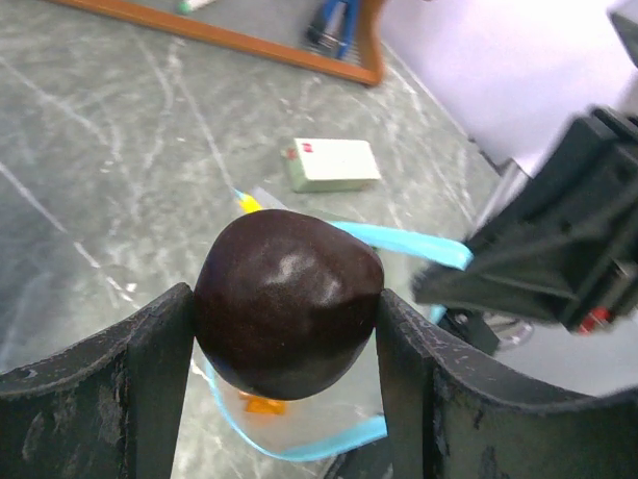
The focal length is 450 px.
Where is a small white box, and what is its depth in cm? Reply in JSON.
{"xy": [332, 165], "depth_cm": 54.7}
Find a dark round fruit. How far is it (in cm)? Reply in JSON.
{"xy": [288, 286], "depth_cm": 12.2}
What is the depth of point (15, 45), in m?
0.445
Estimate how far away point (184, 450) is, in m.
0.387
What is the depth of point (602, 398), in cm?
3.8
